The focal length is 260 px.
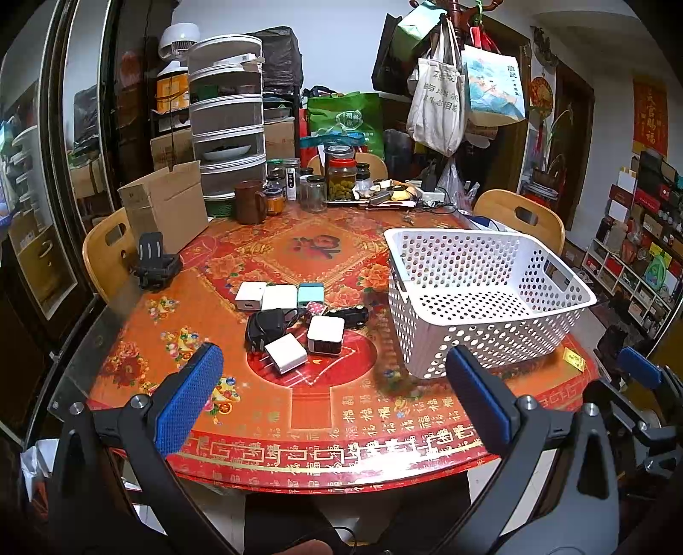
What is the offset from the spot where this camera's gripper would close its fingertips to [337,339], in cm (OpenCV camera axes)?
(0.5, 5.8, 20.6)

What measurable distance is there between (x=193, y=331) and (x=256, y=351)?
125 millimetres

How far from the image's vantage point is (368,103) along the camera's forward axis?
1.141 metres

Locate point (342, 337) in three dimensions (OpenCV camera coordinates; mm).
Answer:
(13, 96, 358)

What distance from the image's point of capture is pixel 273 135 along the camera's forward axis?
108.7cm

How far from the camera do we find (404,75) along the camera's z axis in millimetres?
931

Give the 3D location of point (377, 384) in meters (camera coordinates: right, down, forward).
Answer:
(0.057, 0.150, 0.313)

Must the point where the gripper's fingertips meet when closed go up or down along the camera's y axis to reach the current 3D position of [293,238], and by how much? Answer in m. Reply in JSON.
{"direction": "up", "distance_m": 0.111}

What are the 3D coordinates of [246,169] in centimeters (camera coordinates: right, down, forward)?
(-27.5, -31.2, 75.3)

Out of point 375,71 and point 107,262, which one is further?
point 375,71

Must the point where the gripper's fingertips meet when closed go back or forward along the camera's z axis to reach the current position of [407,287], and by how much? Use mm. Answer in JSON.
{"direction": "forward", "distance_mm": 145}

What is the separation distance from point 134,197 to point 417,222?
76.7cm

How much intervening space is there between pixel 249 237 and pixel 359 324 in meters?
0.413

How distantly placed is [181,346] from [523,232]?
104.2 cm

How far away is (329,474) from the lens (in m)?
0.214

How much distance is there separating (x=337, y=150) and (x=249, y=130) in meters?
0.295

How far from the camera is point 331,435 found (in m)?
0.255

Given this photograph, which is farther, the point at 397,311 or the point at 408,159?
the point at 408,159

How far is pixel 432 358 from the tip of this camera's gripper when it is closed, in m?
0.190

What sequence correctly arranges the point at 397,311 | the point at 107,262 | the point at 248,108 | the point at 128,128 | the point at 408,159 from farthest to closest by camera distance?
the point at 408,159
the point at 128,128
the point at 248,108
the point at 107,262
the point at 397,311

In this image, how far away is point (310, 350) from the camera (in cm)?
34.9

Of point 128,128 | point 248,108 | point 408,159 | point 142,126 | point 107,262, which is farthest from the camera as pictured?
point 408,159

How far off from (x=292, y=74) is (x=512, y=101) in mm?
997

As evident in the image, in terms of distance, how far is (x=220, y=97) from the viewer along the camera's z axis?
1.936 feet

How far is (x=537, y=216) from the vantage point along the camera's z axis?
69.8 cm

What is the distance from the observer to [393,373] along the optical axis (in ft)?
1.071

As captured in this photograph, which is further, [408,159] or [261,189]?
[408,159]
